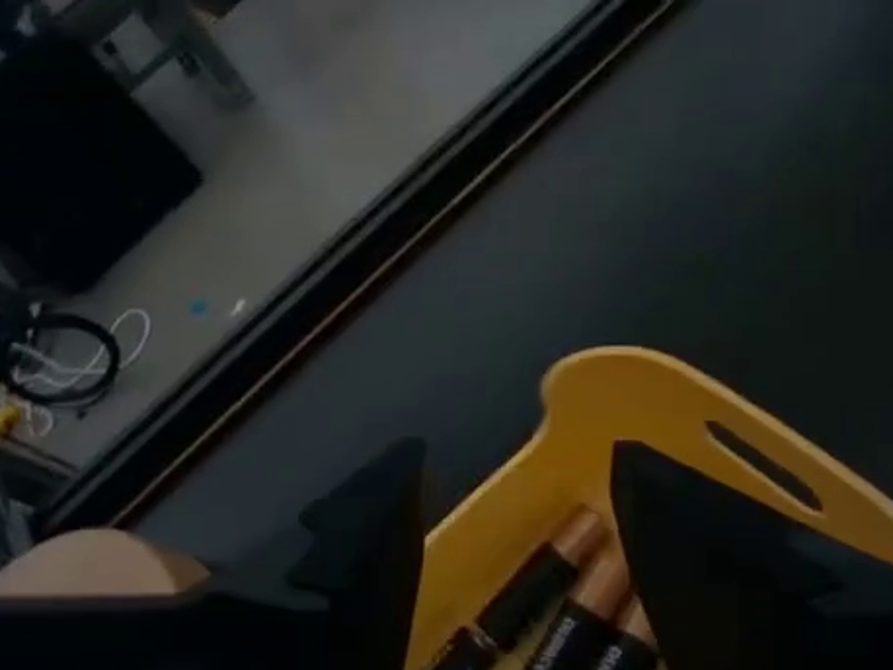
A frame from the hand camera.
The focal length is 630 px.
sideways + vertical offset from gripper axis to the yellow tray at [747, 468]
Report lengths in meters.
right: 0.062 meters, then down: 0.025 meters

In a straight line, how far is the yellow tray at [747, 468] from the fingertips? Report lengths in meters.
approximately 0.080 meters

